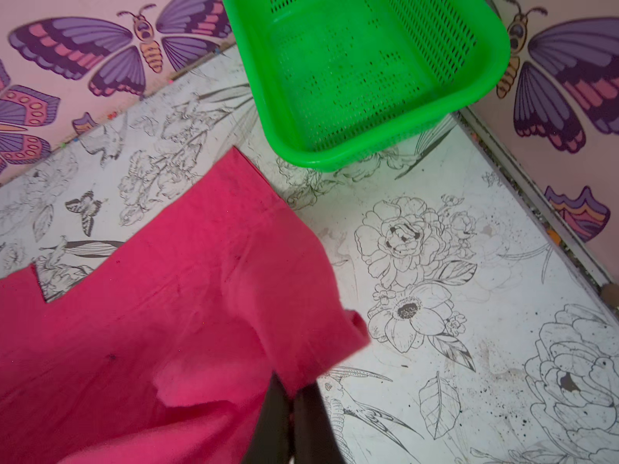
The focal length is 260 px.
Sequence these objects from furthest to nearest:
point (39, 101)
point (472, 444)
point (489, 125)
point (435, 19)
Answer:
1. point (39, 101)
2. point (489, 125)
3. point (435, 19)
4. point (472, 444)

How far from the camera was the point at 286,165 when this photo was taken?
1.288 ft

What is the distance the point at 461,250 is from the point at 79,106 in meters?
0.69

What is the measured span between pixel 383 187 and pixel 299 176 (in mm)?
120

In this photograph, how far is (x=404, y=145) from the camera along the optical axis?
1.203 ft

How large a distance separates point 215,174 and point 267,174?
8.9 centimetres

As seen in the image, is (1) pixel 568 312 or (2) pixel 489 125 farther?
(2) pixel 489 125

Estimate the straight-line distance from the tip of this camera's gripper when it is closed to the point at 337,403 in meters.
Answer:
0.25

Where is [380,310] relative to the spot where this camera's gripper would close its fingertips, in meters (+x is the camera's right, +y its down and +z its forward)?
(0.089, 0.039, 0.224)

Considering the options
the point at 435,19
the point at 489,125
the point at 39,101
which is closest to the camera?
the point at 435,19

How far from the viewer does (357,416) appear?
0.976ft

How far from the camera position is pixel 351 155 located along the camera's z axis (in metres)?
0.28

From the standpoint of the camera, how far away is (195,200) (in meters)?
0.40

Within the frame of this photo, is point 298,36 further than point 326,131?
Yes

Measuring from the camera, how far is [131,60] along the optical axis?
1.490 feet

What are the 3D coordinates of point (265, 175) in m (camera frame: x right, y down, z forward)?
(-0.068, -0.081, 0.395)

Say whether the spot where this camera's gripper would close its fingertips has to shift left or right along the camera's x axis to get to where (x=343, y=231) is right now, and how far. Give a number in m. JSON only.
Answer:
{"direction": "right", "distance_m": 0.049}

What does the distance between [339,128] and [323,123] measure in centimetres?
2.6

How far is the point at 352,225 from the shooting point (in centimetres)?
35.2

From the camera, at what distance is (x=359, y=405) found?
0.984 feet

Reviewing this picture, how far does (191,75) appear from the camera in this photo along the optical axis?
0.48 metres

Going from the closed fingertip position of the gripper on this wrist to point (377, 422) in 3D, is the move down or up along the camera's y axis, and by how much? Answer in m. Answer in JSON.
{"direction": "down", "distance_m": 0.145}

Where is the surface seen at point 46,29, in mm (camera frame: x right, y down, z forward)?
(-405, -289, 371)

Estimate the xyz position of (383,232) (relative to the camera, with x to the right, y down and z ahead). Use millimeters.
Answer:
(94, 1, 342)

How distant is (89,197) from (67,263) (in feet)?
0.37

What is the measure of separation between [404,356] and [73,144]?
2.213ft

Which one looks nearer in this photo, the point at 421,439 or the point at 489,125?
the point at 421,439
